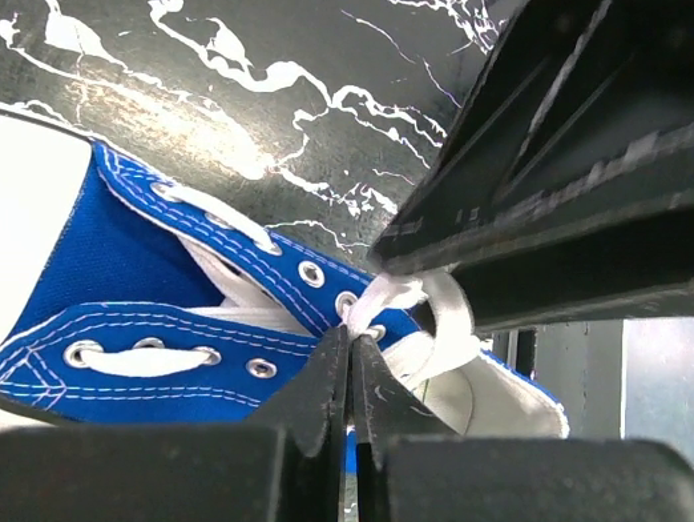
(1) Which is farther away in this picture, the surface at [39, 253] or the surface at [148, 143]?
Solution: the surface at [148, 143]
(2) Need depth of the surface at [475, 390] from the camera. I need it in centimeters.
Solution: 25 cm
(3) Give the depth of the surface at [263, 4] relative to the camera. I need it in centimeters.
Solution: 24 cm
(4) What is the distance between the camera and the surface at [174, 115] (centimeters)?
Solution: 21 cm
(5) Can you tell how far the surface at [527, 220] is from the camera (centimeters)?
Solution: 11 cm
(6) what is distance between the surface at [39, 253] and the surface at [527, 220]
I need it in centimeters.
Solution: 12 cm
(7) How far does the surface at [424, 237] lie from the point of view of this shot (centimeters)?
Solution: 12 cm
